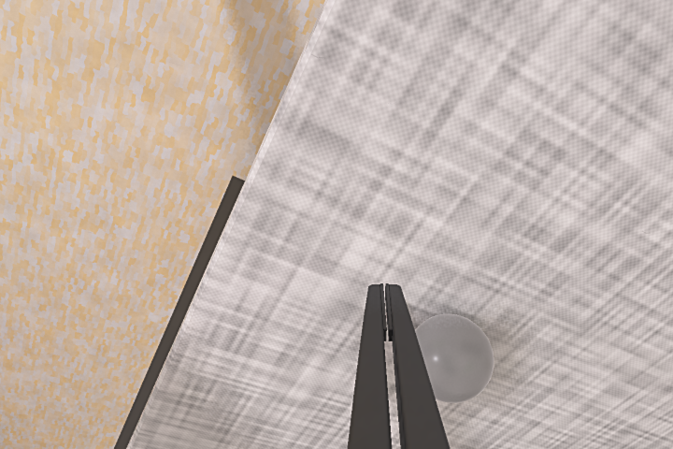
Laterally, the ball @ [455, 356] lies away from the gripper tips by 32 mm right.
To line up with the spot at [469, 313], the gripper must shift right.
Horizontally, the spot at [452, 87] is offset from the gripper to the right.
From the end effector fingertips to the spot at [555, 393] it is 161 mm.
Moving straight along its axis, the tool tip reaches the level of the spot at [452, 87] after 33 mm.
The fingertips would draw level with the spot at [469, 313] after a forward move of 35 mm.
